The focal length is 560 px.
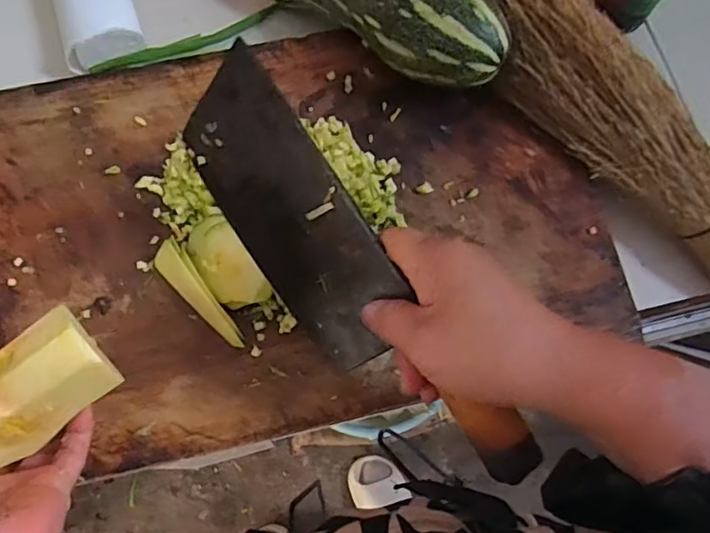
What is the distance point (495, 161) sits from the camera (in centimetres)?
45.1

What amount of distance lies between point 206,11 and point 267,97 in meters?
0.257

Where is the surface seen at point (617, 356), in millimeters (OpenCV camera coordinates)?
(114, 40, 249)

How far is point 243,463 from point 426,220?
2.960 feet

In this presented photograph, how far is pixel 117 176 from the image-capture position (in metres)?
0.427

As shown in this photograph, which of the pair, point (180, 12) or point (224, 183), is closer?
point (224, 183)

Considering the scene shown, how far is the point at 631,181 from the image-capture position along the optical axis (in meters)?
0.429

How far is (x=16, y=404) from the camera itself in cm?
28.5

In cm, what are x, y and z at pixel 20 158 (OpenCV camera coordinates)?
(-25.6, -8.2, 42.3)

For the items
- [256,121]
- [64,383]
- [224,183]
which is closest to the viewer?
[64,383]

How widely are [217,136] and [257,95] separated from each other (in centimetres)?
4.7

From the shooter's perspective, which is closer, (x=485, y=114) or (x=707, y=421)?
(x=707, y=421)

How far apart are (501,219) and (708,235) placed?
0.481 feet

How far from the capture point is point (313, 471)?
115.1 centimetres

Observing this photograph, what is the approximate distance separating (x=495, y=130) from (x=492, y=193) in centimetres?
5.2

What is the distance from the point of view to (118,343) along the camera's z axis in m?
0.386

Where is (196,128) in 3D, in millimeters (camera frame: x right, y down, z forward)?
(-100, -85, 355)

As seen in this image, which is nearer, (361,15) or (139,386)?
(139,386)

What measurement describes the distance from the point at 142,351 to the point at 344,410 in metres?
0.149

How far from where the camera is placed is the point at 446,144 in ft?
1.498

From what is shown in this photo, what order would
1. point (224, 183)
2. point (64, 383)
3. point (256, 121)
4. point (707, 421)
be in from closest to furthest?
point (707, 421), point (64, 383), point (256, 121), point (224, 183)

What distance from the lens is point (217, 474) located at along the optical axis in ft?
3.774

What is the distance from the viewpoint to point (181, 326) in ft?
1.290
